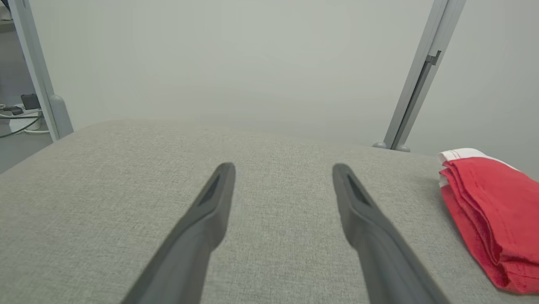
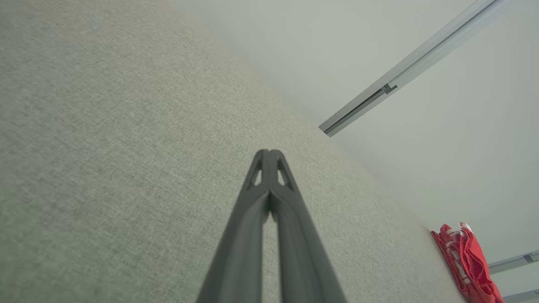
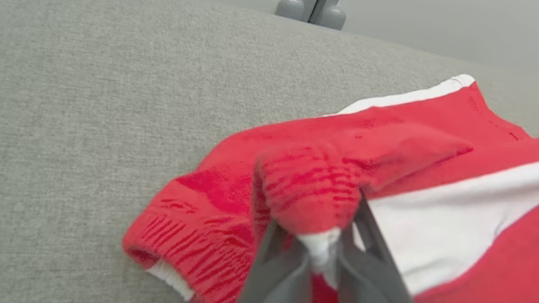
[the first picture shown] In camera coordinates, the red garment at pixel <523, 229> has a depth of 20.8 cm.
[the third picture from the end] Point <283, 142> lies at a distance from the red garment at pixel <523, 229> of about 30.8 cm.
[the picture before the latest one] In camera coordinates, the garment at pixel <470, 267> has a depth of 43.7 cm.
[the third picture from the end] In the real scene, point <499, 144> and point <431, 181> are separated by 55.3 cm, point to point.
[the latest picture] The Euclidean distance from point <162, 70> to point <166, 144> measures 6.2 cm.
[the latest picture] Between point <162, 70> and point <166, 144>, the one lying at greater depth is point <162, 70>.
